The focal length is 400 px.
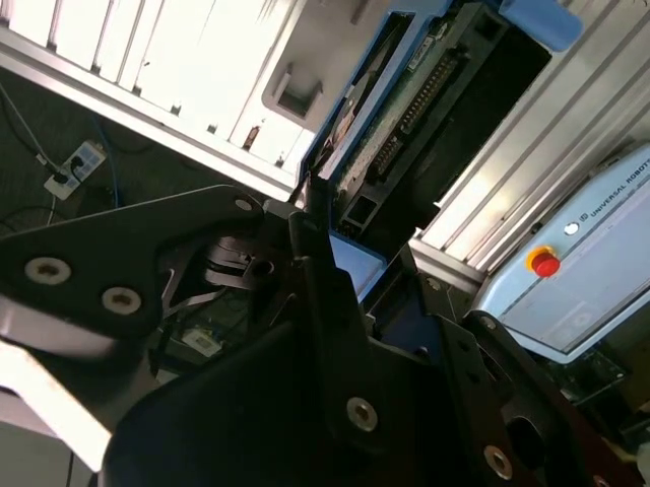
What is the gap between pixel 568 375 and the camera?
1.98 meters

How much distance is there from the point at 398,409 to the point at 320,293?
0.093 feet

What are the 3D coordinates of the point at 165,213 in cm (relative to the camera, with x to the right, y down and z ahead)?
(-3.7, -0.6, 9.4)

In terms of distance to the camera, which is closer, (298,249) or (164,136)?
(298,249)

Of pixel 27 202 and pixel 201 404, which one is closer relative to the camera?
pixel 201 404

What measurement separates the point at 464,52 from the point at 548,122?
15.67 inches

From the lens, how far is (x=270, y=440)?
0.207 ft

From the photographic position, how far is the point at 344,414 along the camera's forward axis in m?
0.07

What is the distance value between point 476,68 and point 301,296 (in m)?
0.08

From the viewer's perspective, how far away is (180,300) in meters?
0.10

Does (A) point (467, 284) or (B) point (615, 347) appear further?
(B) point (615, 347)

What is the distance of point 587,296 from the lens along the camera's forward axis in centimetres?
53.6

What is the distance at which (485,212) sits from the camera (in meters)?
0.50

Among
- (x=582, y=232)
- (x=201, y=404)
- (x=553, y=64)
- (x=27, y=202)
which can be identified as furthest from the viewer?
(x=27, y=202)

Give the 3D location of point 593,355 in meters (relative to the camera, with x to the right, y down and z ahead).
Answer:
(1.224, 0.523, 1.803)

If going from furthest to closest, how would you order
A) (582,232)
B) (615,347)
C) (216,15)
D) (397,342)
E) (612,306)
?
(615,347) > (612,306) > (582,232) > (216,15) > (397,342)

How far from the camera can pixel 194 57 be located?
1.269 feet

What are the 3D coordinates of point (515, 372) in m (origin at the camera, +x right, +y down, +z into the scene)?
(0.052, 0.036, 0.107)

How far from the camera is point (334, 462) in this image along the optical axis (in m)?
0.06

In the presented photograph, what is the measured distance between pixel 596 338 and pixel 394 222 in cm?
60.8

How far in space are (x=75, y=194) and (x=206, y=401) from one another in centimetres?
152.0

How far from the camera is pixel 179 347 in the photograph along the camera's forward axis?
5.576ft
